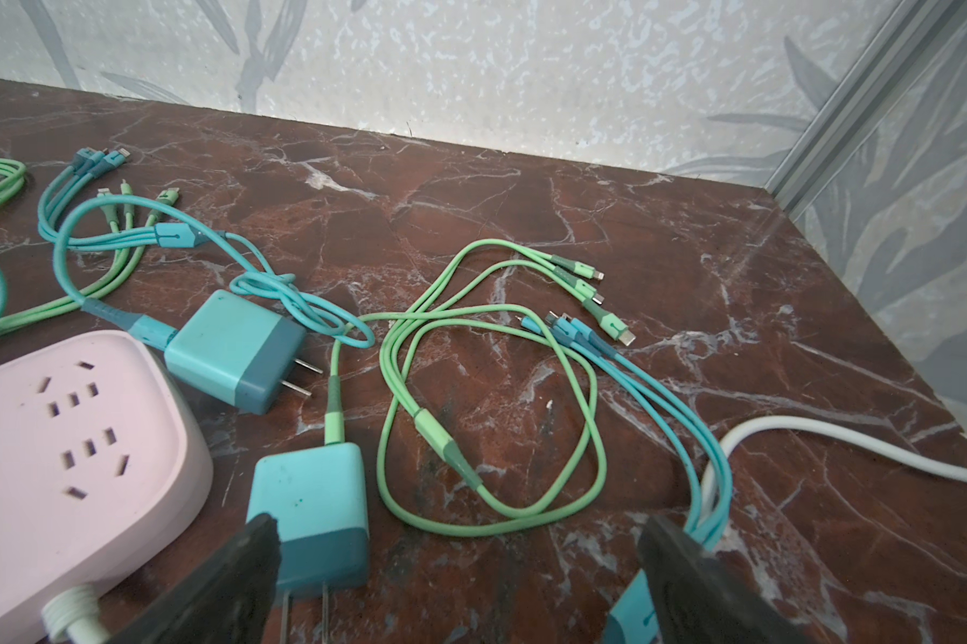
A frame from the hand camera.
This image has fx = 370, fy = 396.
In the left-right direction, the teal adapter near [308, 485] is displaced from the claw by 0.054 metres left.
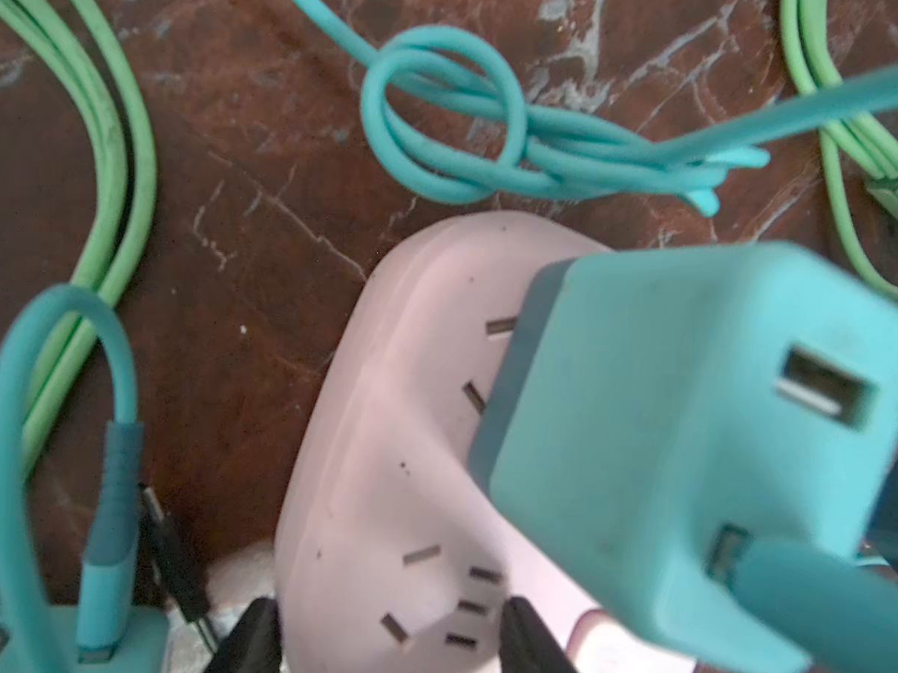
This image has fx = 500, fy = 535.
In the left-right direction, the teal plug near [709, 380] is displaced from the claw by 0.031 metres right.
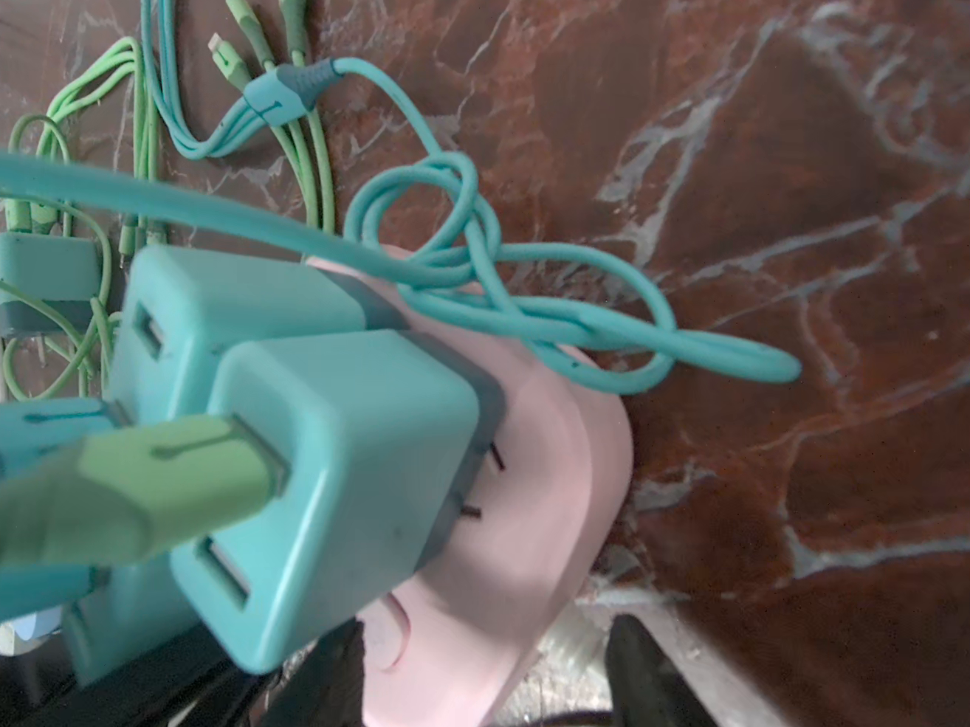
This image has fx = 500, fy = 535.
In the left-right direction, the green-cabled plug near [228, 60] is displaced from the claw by 0.093 metres left.
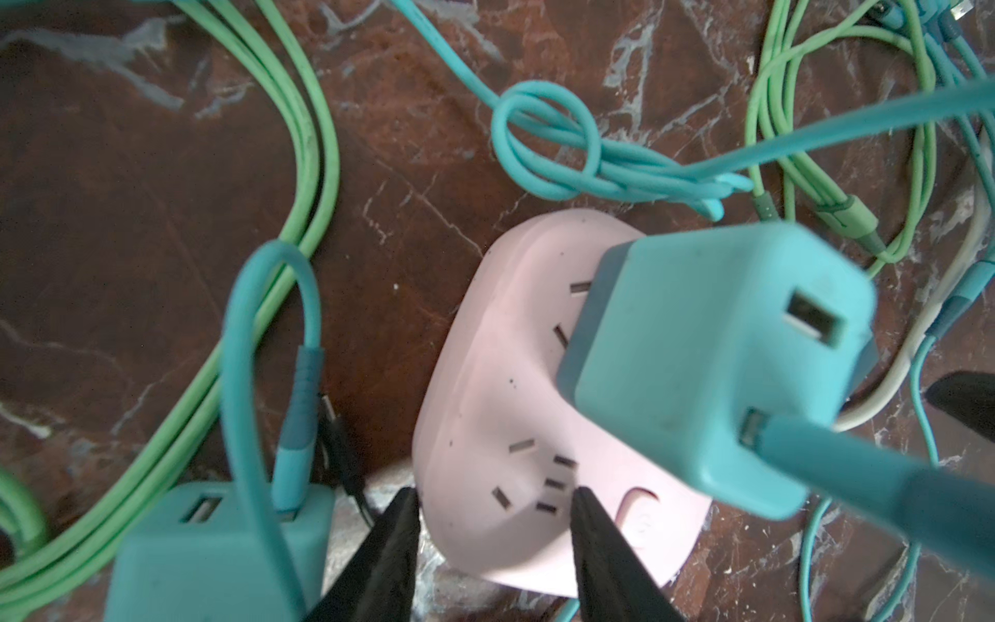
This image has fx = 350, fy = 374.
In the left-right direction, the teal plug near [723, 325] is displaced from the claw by 0.034 metres right.
